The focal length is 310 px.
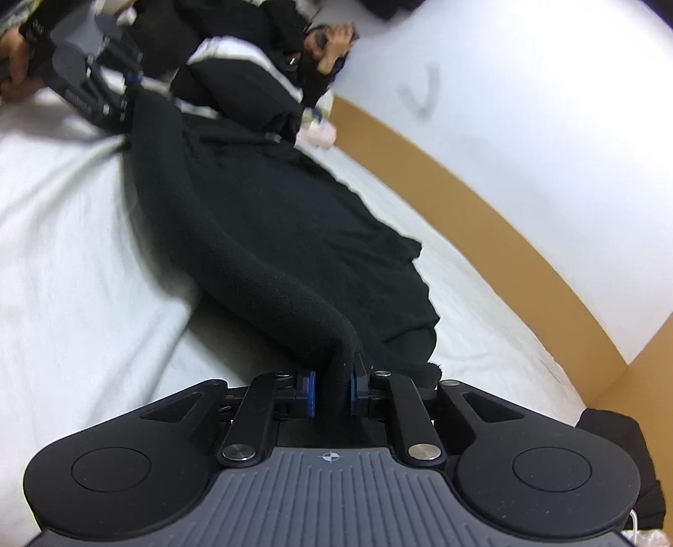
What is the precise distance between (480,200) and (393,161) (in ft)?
1.184

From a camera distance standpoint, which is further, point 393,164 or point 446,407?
point 393,164

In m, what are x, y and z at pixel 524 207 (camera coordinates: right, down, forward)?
(0.595, -0.279, 0.891)

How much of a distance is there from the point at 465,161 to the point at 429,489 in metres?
1.152

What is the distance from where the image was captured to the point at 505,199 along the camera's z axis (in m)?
0.925

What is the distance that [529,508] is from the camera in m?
0.038

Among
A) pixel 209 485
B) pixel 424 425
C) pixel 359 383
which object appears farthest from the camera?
pixel 359 383

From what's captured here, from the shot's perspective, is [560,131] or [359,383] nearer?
[359,383]

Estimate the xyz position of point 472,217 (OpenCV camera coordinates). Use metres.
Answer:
(0.418, -0.241, 0.939)

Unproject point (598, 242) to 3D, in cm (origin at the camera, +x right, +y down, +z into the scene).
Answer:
(81.0, -15.9, 75.4)

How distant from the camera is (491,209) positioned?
2.986ft

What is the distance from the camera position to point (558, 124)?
80.3 centimetres

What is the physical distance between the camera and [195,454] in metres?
0.054

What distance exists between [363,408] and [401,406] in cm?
2.3

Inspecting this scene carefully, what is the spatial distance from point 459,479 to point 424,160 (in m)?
1.136

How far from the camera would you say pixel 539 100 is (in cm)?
83.2

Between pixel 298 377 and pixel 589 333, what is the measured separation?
98.3 centimetres

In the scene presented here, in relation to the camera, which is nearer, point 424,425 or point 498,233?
point 424,425

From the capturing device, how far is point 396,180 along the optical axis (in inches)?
42.52

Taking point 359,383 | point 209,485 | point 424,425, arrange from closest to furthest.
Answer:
point 209,485 → point 424,425 → point 359,383

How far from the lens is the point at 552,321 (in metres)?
0.796

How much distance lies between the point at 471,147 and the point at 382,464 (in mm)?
1173

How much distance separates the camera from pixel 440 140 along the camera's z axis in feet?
3.433
